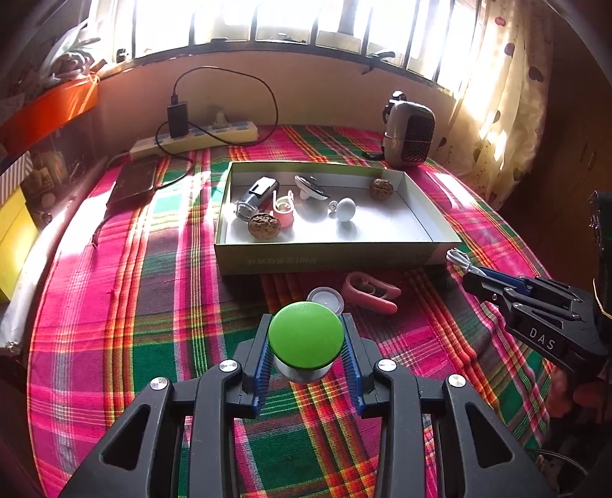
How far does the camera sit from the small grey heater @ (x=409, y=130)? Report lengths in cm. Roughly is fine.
35 centimeters, roughly.

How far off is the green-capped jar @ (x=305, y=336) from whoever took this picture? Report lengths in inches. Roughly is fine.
It's 4 inches away.

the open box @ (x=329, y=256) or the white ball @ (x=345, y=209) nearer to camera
That's the open box.

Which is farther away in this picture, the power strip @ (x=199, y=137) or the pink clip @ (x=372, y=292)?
The power strip is the farther one.

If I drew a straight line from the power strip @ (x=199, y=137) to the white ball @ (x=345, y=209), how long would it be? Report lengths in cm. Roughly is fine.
It comes to 32 centimeters.

